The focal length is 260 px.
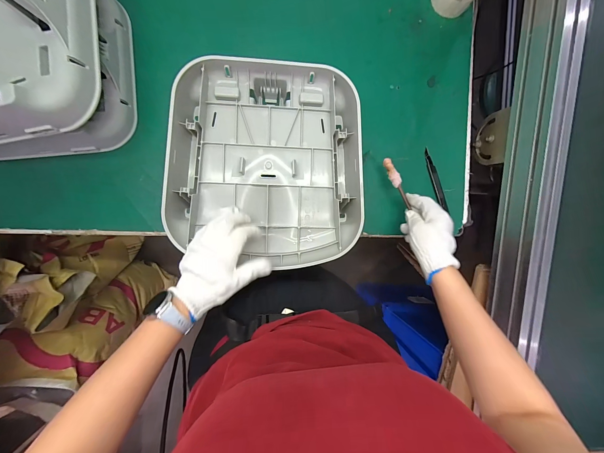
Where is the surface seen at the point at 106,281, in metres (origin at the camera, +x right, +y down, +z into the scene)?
(-0.697, 0.196, 0.932)

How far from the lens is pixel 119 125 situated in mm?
469

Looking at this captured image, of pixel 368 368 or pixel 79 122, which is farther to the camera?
pixel 79 122

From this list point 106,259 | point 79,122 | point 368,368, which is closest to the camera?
point 368,368

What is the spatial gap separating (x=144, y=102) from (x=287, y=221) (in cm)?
35.4

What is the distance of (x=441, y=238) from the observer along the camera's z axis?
422 mm

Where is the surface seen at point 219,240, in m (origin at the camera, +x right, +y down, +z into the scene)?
(-0.117, 0.020, 0.373)

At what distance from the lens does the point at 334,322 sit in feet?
1.076

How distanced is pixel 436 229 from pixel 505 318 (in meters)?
0.258

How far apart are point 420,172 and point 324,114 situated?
24.4cm

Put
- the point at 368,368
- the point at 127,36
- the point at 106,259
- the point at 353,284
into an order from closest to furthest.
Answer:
the point at 368,368, the point at 127,36, the point at 106,259, the point at 353,284

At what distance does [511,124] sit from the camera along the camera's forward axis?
499 mm

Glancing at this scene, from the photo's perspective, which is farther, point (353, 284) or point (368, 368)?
point (353, 284)

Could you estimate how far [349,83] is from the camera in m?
0.422

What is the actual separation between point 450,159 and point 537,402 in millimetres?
437

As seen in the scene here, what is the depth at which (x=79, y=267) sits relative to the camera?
853 millimetres

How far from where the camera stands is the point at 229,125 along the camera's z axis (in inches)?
17.62

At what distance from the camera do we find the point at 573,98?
42.5cm

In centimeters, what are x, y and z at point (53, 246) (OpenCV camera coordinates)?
(-75.6, 6.2, 79.5)

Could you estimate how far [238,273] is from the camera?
371 mm

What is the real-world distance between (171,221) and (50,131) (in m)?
0.218

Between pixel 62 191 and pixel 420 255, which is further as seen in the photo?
pixel 62 191

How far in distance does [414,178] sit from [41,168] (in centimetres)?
73.8
